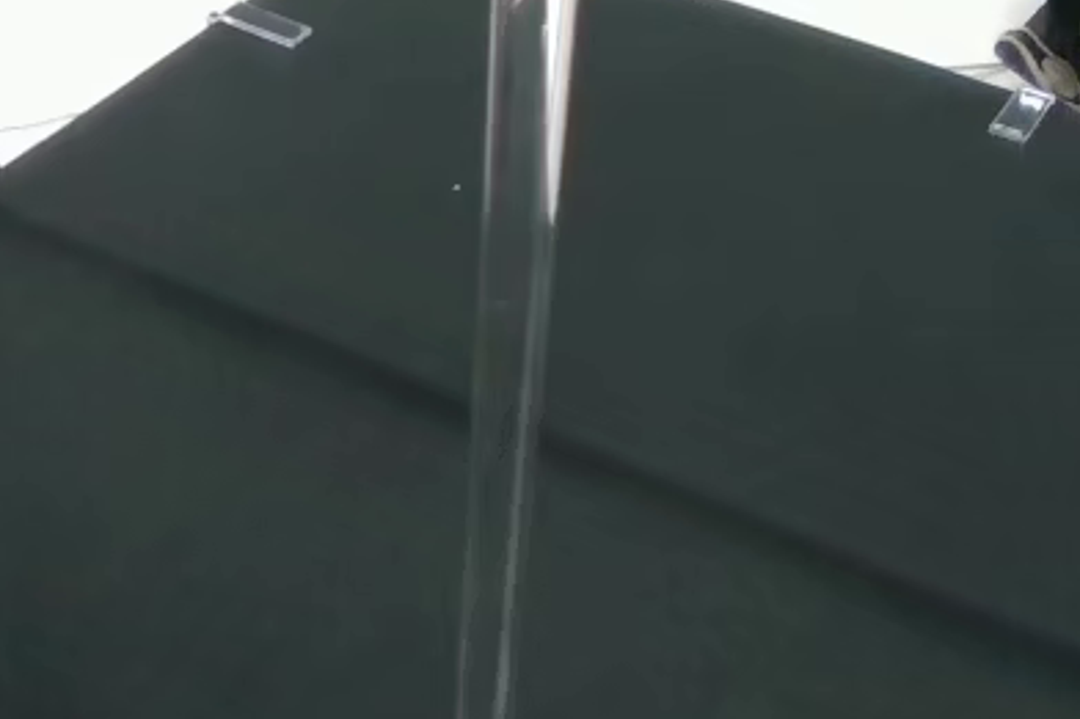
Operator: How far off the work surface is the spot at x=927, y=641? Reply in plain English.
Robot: Its height is 0 centimeters.
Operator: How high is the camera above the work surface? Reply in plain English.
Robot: It's 40 centimeters up.
